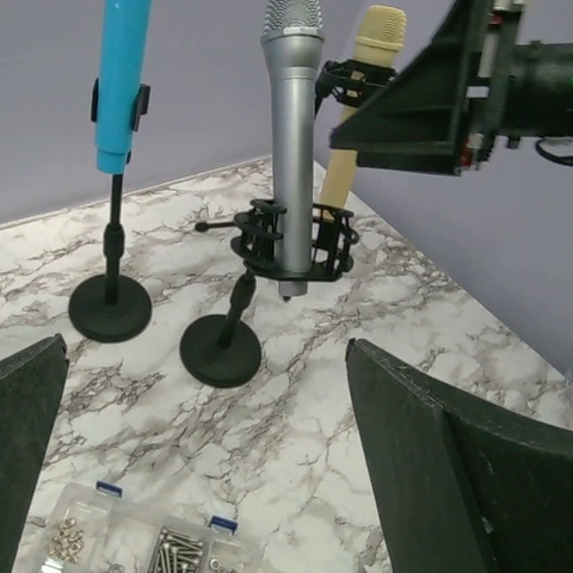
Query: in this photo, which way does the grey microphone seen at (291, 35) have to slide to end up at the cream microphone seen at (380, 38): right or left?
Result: Right
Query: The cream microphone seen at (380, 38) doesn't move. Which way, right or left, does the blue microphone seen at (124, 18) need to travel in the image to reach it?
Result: Right
